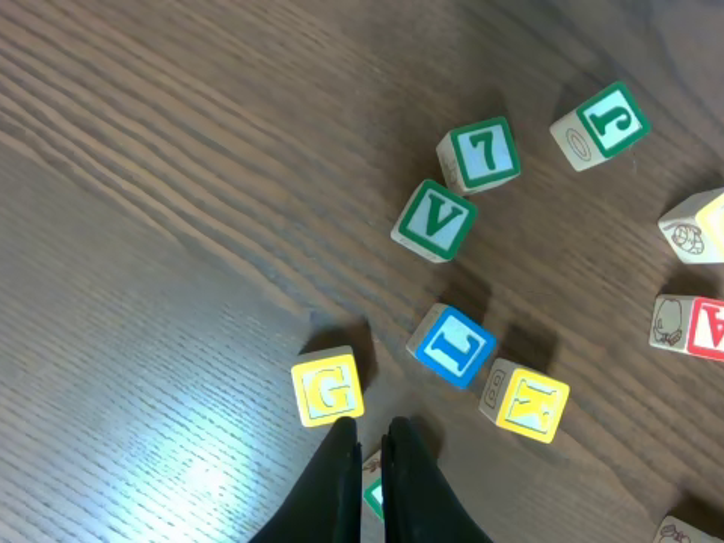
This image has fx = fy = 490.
The move from the yellow cube at pixel x=325, y=370 to the yellow block at pixel x=536, y=398 in camera left/right, up/down and forward/back is 0.102 m to the right, 0.015 m down and 0.007 m forward.
For the blue block at pixel x=456, y=347 to get to the yellow cube at pixel x=325, y=370, it must be dragged across the image to the left.
